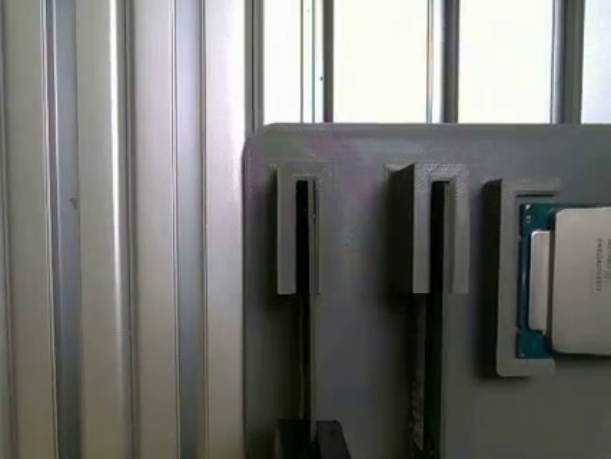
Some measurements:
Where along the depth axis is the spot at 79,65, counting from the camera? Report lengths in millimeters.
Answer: Close to 178 millimeters.
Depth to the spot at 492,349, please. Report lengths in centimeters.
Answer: Close to 17.1 centimeters.
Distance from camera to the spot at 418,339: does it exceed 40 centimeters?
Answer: no
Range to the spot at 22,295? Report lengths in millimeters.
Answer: It's about 174 millimeters away.
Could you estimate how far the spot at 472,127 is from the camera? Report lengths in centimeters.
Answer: 17.9 centimeters or so.
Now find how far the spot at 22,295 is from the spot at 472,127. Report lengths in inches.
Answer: About 6.0 inches, straight-line.
